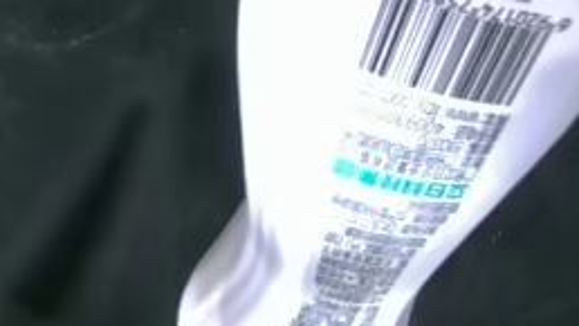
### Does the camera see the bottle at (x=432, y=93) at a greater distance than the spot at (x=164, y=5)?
No

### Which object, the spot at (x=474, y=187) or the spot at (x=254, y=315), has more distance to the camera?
The spot at (x=254, y=315)

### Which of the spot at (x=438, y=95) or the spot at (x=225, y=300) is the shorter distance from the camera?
The spot at (x=438, y=95)

